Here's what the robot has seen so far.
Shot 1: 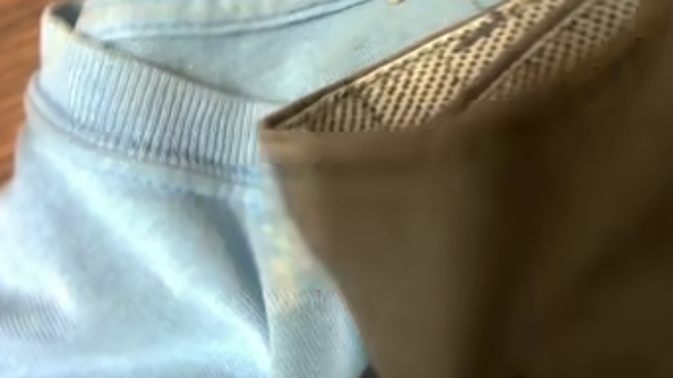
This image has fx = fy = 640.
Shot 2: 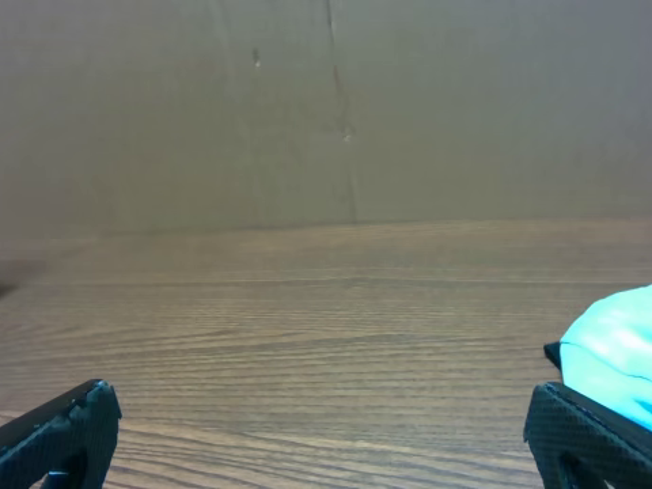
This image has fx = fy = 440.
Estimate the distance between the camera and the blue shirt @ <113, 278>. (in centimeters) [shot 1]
approx. 14.3 cm
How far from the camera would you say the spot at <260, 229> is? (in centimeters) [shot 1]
approx. 13.1 cm
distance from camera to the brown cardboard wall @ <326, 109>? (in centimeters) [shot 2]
approx. 57.4 cm
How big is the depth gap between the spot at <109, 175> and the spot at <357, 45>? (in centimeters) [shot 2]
approx. 15.2 cm
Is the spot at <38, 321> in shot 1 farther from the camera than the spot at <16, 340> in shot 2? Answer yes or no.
no
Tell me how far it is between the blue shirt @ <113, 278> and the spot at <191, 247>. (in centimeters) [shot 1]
approx. 2.0 cm
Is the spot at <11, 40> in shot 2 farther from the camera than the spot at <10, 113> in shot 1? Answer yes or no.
yes
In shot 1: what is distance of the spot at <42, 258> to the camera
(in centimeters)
approx. 14.8 cm
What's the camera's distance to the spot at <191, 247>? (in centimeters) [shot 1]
approx. 13.5 cm
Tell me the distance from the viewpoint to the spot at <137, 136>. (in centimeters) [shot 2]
approx. 64.1 cm
